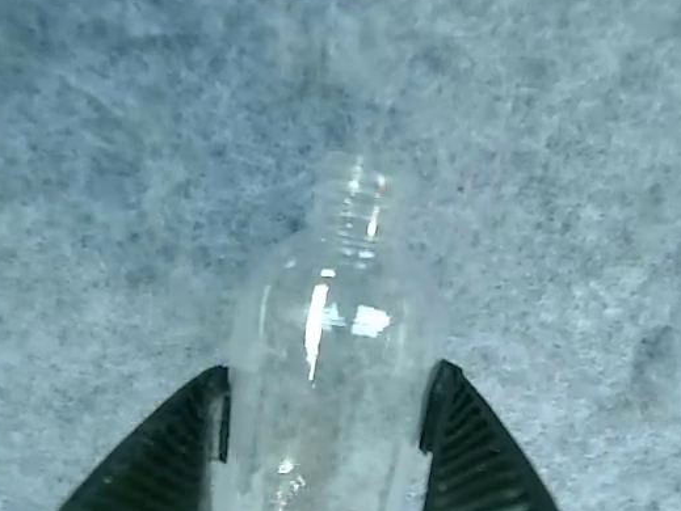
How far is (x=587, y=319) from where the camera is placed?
14.3 cm

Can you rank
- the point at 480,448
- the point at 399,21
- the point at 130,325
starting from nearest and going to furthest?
the point at 480,448 → the point at 399,21 → the point at 130,325

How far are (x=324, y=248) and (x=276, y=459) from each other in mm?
55

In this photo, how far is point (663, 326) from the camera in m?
0.144

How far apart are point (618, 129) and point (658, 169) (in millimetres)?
13

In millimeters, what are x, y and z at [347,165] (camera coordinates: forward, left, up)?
(130, -1, 20)

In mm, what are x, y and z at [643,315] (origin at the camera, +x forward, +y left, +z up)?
(143, -73, -14)

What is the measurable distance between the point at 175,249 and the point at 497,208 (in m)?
0.074

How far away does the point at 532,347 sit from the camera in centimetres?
14.6

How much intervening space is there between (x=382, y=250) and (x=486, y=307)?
31mm

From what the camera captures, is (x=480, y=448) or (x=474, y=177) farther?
(x=474, y=177)

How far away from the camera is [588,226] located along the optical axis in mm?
135

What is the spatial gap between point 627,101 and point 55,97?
119mm

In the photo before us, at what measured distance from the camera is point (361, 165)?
0.130 meters

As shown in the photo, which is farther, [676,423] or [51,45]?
[676,423]

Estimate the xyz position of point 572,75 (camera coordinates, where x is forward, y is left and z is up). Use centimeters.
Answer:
(12.3, -4.7, 3.7)

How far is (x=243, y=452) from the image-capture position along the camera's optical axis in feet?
0.475

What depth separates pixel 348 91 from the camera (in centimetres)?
12.4

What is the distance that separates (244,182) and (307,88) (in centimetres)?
2.4

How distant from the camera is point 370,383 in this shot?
0.452 ft

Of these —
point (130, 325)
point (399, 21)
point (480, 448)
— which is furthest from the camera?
point (130, 325)

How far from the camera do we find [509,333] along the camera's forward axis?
0.475ft

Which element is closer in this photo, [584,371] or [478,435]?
[478,435]
